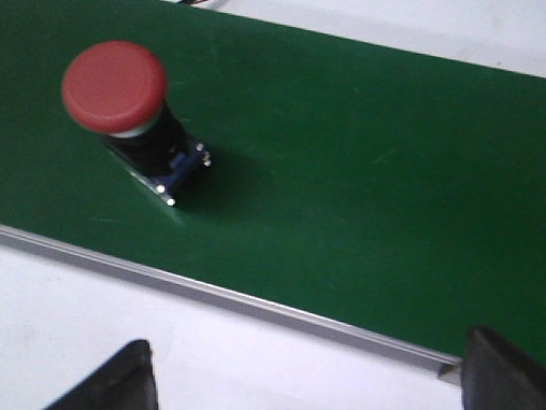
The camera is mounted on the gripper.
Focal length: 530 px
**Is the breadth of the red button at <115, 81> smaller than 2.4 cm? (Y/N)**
N

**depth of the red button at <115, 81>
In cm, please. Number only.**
18.7

